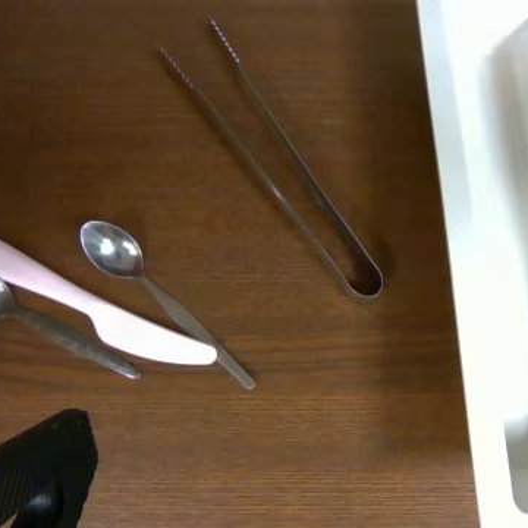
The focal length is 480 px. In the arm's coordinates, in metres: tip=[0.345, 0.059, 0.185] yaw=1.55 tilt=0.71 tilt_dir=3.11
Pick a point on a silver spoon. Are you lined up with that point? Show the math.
Silver spoon: pixel (110, 247)
Going straight down, the gripper lands at: (316, 403)
Gap right in the picture ~ -0.124 m
Gap up in the picture ~ 0.088 m
Picture right, in the arm's axes = (cos(yaw), sin(yaw)) = (cos(1.55), sin(1.55)) = (0.021, 1.000)
Picture up, in the arm's axes = (-sin(yaw), cos(yaw)) = (-1.000, 0.021)
Move = gap right * picture right + gap up * picture up = -0.124 * (0.021, 1.000) + 0.088 * (-1.000, 0.021) = (-0.091, -0.122) m
New position = tip + move = (0.345, 0.059) + (-0.091, -0.122) = (0.254, -0.063) m
Distance to move = sqrt((-0.091)**2 + (-0.122)**2) = 0.152 m
Lined up (within 0.02 m)? 0.152 >= 0.02, so no
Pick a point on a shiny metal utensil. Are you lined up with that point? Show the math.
Shiny metal utensil: pixel (361, 288)
Going straight down, the gripper lands at: (316, 403)
Gap right in the picture ~ 0.027 m
Gap up in the picture ~ 0.070 m
Picture right, in the arm's axes = (cos(yaw), sin(yaw)) = (cos(1.55), sin(1.55)) = (0.021, 1.000)
Picture up, in the arm's axes = (-sin(yaw), cos(yaw)) = (-1.000, 0.021)
Move = gap right * picture right + gap up * picture up = 0.027 * (0.021, 1.000) + 0.070 * (-1.000, 0.021) = (-0.069, 0.028) m
New position = tip + move = (0.345, 0.059) + (-0.069, 0.028) = (0.276, 0.087) m
Distance to move = sqrt((-0.069)**2 + 0.028**2) = 0.074 m
Lined up (within 0.02 m)? 0.074 >= 0.02, so no
